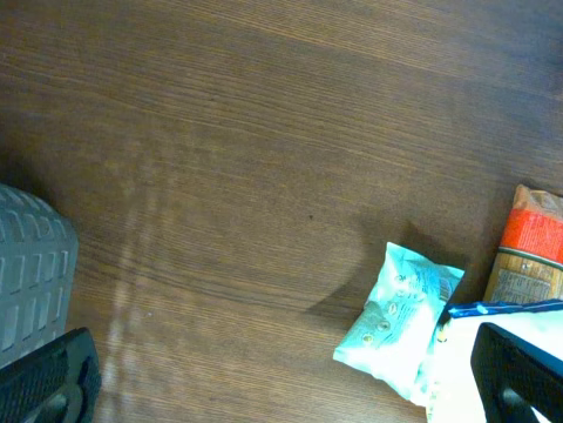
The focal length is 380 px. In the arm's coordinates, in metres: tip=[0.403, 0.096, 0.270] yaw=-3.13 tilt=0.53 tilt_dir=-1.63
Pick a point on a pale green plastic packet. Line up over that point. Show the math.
Pale green plastic packet: at (384, 346)
Where the gripper would land: (275, 267)
Gap right in the image: about 0.095 m
Gap up in the image: about -0.064 m
Image right, in the arm's axes = (cos(yaw), sin(yaw)) = (cos(-3.13), sin(-3.13)) = (-1.000, -0.012)
Image up, in the arm's axes = (-sin(yaw), cos(yaw)) = (0.012, -1.000)
Move = gap right * image right + gap up * image up = 0.095 * (-1.000, -0.012) + (-0.064) * (0.012, -1.000) = (-0.096, 0.063) m
New position = tip + move = (0.403, 0.096) + (-0.096, 0.063) = (0.307, 0.159) m
Distance to move = sqrt((-0.096)^2 + 0.063^2) = 0.115 m
Lined up before moving (within 0.02 m)? 0.115 >= 0.02, so no
